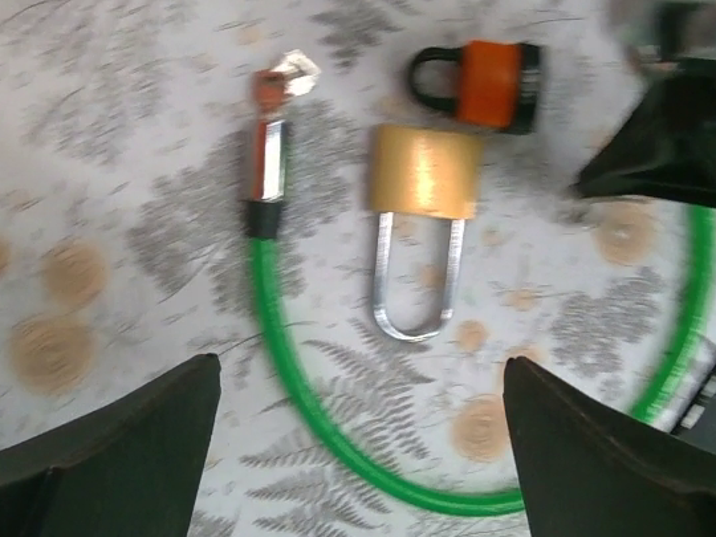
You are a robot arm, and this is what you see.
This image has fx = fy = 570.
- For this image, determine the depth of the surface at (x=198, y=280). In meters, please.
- 0.293 m
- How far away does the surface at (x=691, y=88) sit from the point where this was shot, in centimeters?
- 19.8 cm
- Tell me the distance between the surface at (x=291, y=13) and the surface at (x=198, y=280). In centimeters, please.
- 14.3 cm
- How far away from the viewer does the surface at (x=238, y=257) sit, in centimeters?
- 29.7 cm
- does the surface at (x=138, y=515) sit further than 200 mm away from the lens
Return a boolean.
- false
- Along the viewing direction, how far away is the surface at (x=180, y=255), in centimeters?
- 29.1 cm
